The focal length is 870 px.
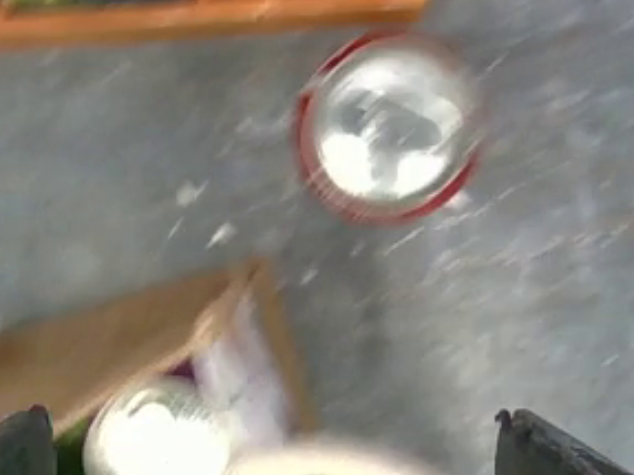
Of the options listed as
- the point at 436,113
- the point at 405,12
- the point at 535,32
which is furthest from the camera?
the point at 535,32

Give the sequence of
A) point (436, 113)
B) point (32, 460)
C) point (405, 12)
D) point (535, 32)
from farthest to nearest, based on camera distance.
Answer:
1. point (535, 32)
2. point (405, 12)
3. point (436, 113)
4. point (32, 460)

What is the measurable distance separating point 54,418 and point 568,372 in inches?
9.88

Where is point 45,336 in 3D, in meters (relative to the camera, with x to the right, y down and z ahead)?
(-0.122, 0.044, 0.379)

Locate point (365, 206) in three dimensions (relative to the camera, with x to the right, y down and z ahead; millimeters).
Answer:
(16, -10, 300)

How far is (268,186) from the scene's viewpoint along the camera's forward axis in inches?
16.18

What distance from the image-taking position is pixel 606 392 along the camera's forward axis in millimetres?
411

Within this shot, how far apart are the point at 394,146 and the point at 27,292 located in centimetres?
21.6

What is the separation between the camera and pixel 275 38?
407 mm

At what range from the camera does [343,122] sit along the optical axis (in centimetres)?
29.6

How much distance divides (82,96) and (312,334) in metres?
0.16

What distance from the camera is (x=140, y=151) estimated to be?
412 mm

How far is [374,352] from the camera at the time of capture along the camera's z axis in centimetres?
41.4

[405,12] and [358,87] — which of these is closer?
[358,87]

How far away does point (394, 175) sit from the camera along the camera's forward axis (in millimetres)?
297

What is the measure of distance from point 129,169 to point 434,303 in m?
0.16

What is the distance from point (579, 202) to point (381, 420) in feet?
0.45

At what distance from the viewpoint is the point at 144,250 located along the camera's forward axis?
415 millimetres

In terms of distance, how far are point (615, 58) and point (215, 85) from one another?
0.18 m

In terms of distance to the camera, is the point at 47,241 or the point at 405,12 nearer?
the point at 405,12

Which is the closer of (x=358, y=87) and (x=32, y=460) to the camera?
(x=32, y=460)

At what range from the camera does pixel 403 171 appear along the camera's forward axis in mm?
296

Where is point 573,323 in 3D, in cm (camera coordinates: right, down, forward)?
(12.1, 4.1, 40.9)
